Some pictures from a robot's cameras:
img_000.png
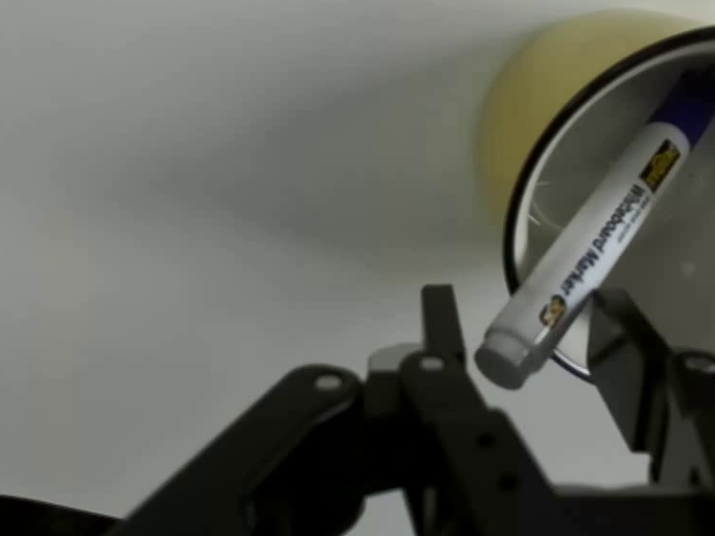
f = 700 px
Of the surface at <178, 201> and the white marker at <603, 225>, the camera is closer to the white marker at <603, 225>.
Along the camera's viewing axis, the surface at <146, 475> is 10.0 cm out.
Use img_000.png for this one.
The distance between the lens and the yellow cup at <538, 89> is 20.1 cm.
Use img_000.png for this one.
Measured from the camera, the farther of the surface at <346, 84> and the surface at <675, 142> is the surface at <346, 84>.
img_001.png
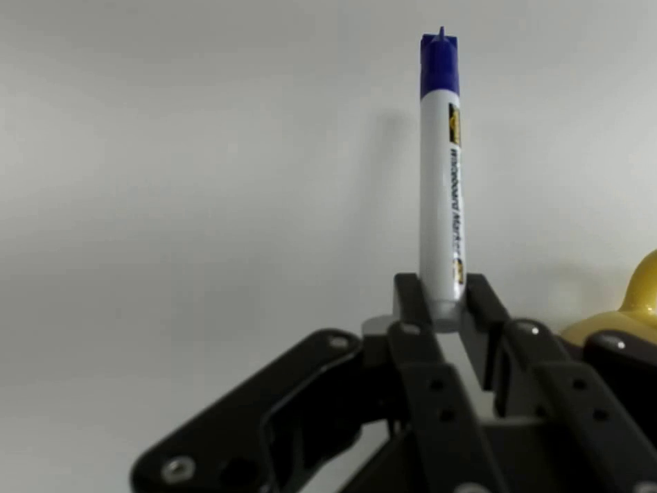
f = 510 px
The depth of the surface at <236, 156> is 27.6 cm.
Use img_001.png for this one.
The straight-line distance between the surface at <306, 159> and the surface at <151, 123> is 8.4 cm.
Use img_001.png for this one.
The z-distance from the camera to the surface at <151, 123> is 27.6 cm.
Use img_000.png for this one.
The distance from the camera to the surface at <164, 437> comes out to 10.8 cm.
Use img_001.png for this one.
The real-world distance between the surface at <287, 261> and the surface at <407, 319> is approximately 14.9 cm.
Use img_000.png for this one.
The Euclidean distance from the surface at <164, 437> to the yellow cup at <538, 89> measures 14.6 cm.
